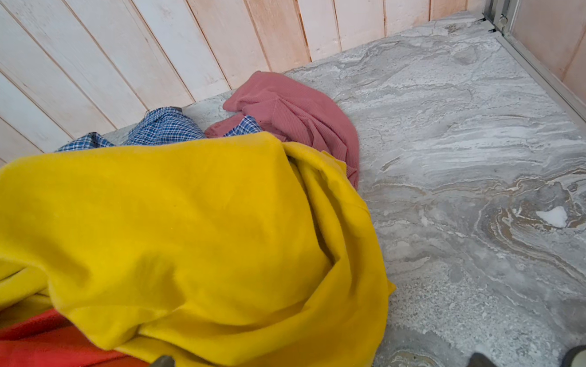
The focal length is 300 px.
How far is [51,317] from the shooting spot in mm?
189

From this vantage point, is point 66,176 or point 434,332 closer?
point 66,176

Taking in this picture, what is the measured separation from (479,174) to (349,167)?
0.125m

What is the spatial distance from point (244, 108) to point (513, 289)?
33.0 cm

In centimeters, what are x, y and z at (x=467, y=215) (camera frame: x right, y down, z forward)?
(15.6, 2.7, 25.1)

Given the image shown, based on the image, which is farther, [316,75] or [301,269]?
[316,75]

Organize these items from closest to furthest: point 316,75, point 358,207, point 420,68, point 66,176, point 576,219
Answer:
point 66,176 < point 358,207 < point 576,219 < point 420,68 < point 316,75

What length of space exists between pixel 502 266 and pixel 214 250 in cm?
22.0

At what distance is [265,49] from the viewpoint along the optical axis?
46.2 cm

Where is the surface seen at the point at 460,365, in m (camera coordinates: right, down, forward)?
(0.118, 0.121, 0.194)

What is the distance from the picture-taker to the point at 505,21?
1.372 feet

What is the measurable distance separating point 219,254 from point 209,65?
1.268 ft

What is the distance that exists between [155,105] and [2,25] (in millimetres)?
183

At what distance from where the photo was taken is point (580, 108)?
327mm

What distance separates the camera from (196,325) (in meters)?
0.161

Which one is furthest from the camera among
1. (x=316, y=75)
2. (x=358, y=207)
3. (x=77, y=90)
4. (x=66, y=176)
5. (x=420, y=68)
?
(x=77, y=90)

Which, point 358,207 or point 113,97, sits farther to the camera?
point 113,97

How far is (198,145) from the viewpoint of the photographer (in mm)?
183

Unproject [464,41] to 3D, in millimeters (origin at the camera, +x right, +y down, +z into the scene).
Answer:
(224, -173, 379)

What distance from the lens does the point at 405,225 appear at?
0.871 feet

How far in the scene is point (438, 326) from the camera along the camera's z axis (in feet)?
0.693

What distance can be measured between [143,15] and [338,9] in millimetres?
261

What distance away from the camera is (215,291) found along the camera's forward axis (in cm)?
15.9
